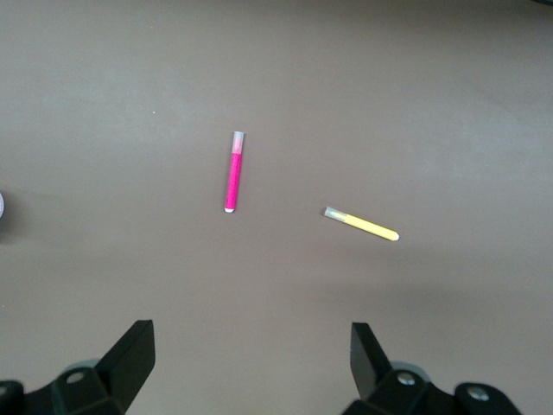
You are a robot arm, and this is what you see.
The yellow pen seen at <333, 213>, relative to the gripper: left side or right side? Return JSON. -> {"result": "right"}
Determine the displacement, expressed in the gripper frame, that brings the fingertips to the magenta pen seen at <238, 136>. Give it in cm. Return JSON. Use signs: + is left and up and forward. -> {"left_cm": 5.0, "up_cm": 13.3, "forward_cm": 39.9}
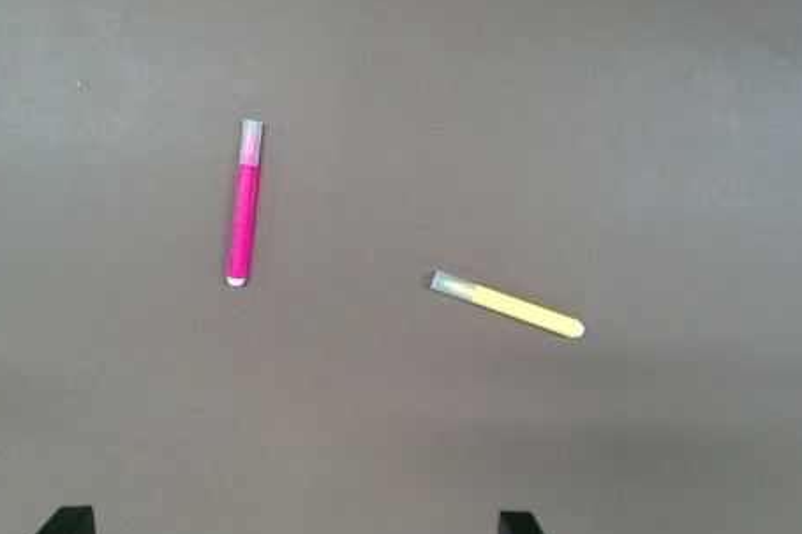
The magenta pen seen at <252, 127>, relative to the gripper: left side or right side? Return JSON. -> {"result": "left"}
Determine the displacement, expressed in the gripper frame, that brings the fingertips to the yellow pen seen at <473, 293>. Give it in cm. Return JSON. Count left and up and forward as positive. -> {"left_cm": -11.6, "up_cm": 0.2, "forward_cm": 40.2}
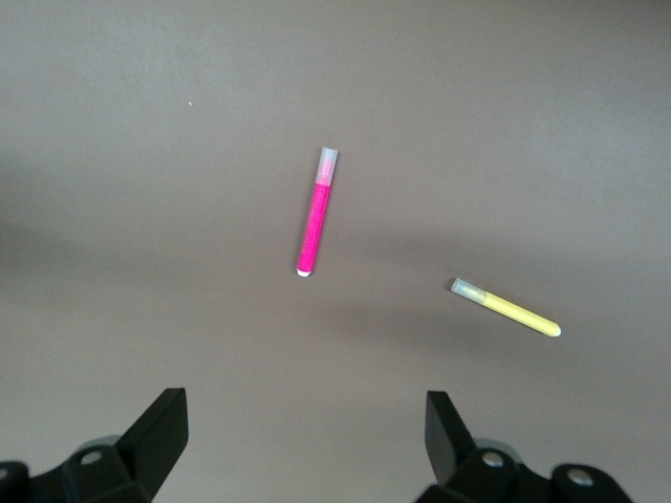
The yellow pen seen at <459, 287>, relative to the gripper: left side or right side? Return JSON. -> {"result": "right"}
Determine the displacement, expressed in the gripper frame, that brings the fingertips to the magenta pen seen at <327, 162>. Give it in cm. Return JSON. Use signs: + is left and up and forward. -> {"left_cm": -0.3, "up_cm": 12.0, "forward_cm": 25.0}
